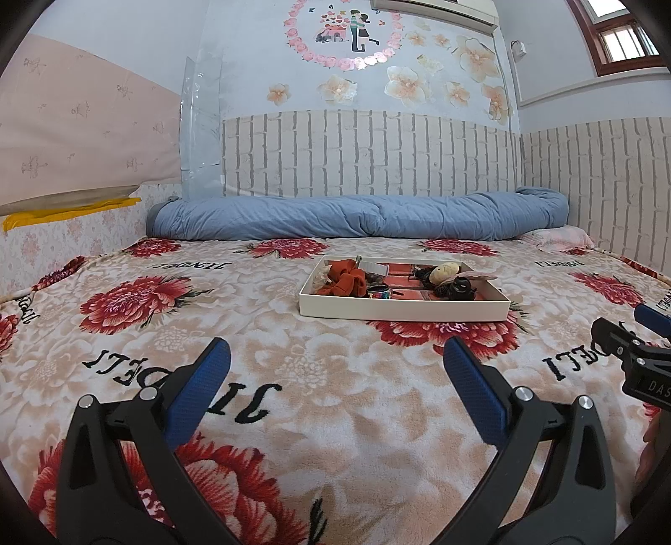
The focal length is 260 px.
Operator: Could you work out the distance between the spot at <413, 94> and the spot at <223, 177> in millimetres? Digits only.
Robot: 1175
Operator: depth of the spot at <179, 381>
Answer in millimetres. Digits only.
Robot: 73
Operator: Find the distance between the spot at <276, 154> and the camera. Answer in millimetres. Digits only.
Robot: 1279
